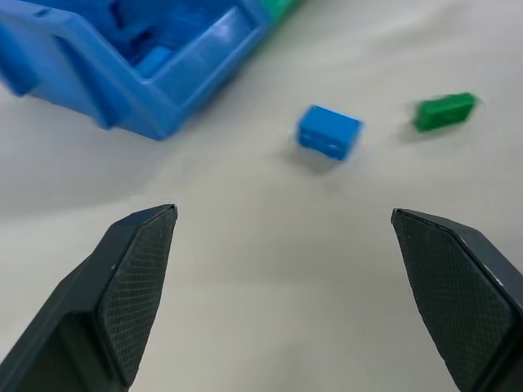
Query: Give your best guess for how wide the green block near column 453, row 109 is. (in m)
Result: 0.016 metres
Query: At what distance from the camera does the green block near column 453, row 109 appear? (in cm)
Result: 17.6 centimetres
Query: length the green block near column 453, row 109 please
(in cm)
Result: 3.2 centimetres
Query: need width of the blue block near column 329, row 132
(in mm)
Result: 31 millimetres
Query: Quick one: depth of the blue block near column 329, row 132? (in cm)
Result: 17.3 centimetres
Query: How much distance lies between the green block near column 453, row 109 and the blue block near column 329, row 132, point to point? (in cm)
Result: 7.0 centimetres
